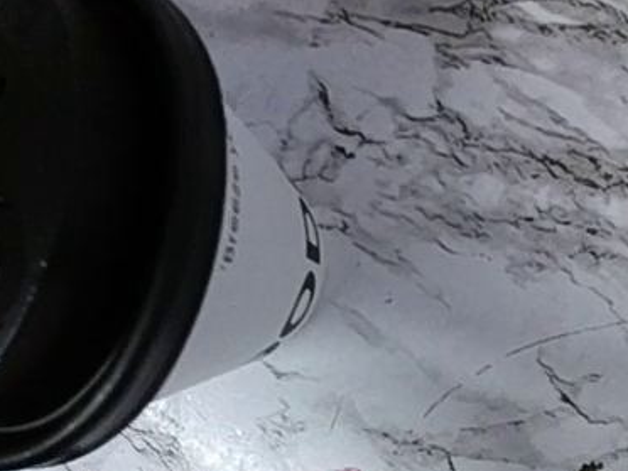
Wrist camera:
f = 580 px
Q1. Judge whether the spot at (x=611, y=316) lies more than 22 cm away from the camera. Yes or no?
A1. no

Q2. I'd like the distance from the camera to the spot at (x=412, y=338). Use cm. A rough figure will do. Digits only.
A2. 17

Q3. For the log: distance between the spot at (x=341, y=36) and the spot at (x=328, y=228) (cm)? A rough figure will do. Digits only.
A3. 7

Q4. Can you tell how far the spot at (x=102, y=252) is from the camera (cm)? A rough figure will do. Digits only.
A4. 7

Q5. Along the optical axis, what's the offset from the spot at (x=117, y=156) to the spot at (x=341, y=36) (cm)? A rough figure will do. Digits only.
A5. 12

Q6. Work out how far the spot at (x=328, y=228) is from the camera's viewpoint. Use cm. A rough figure will do. Digits only.
A6. 18

Q7. Estimate how far from the lens the spot at (x=200, y=444) is. Use cm. A rough figure will do. Digits only.
A7. 18

Q8. What's the straight distance from the spot at (x=200, y=444) over to the spot at (x=412, y=338) (cm)? A rough figure will do. Digits only.
A8. 8

